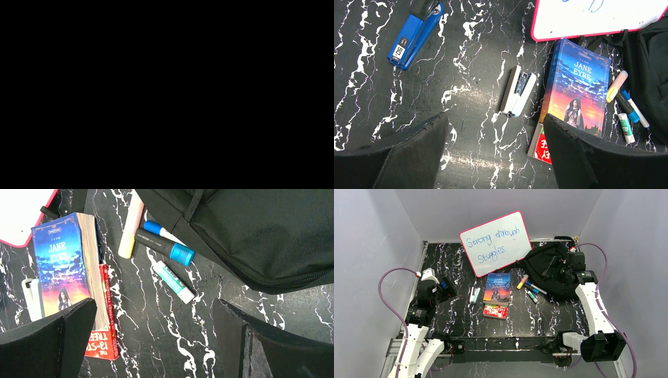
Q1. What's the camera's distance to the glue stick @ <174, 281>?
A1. 34 cm

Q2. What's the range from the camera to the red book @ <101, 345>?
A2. 43 cm

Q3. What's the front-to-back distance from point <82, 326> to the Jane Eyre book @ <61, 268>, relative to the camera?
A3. 27 cm

